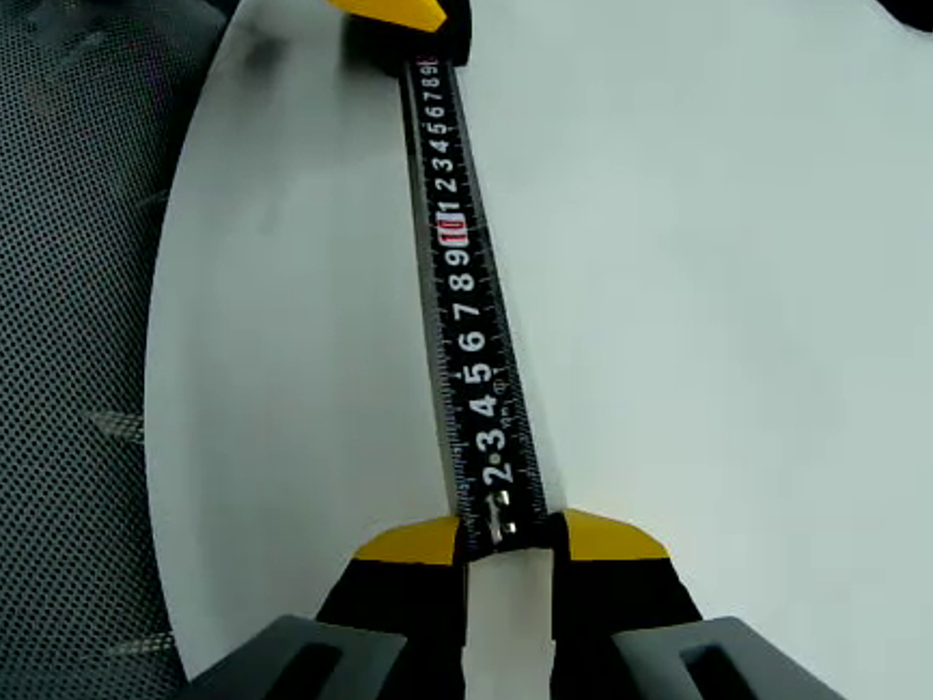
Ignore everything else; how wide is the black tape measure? around 0.9 inches
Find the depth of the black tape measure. around 4.6 inches
